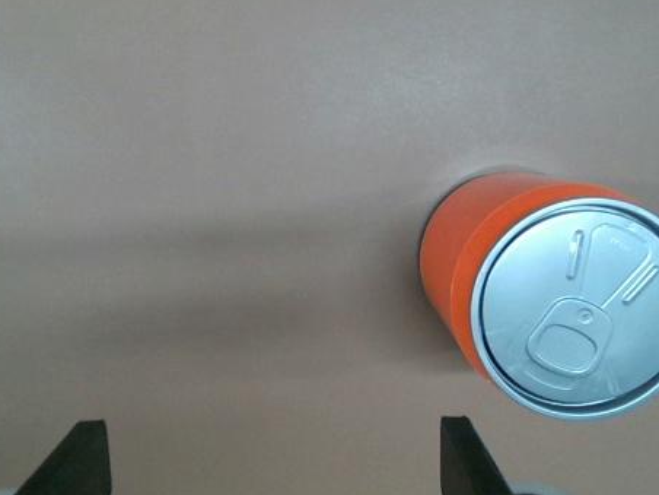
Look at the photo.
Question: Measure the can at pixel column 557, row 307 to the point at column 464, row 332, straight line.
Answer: 7.0 centimetres.

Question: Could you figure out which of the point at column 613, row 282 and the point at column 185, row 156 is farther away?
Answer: The point at column 185, row 156.

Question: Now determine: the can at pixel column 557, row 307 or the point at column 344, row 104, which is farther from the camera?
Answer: The point at column 344, row 104.

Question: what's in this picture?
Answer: An orange can with a silver pull-tab lid stands on a plain beige-grey surface, with two dark gripper fingertips at the bottom edge.

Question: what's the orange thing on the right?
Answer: a can

